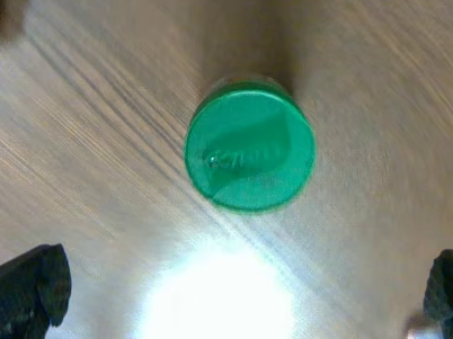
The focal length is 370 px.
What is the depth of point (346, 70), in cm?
25.6
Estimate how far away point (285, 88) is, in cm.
25.9
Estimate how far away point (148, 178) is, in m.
0.275
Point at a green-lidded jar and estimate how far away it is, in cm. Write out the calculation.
Position in the image: (249, 140)
Opposite edges: (186, 143), (314, 143)
Span in the image = 314 - 186 = 128 px
Actual span ~ 6.4 cm
Distance = focal length * actual span / span in the image = 370 * 6.4 / 128 = 18.5 cm
